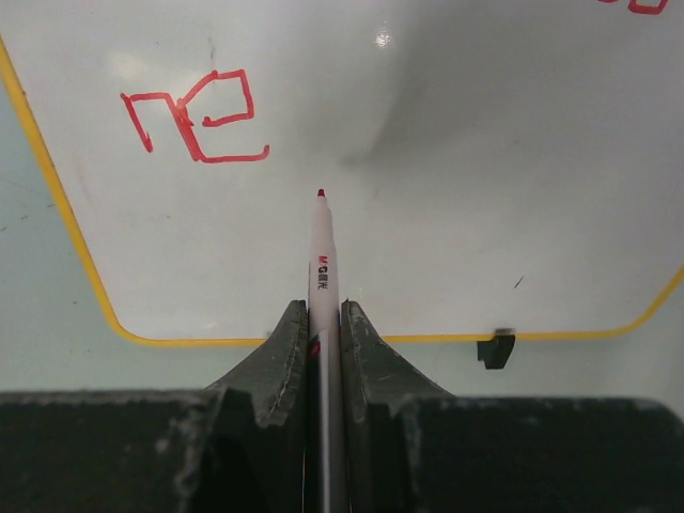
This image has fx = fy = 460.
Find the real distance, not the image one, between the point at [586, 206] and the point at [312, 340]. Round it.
Looks like 7 in.
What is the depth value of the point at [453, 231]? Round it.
It's 10 in away.
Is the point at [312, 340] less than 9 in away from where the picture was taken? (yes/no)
yes
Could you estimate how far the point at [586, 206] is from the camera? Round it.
Approximately 10 in.
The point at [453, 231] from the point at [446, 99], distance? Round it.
3 in or so.
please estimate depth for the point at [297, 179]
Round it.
8 in or so.
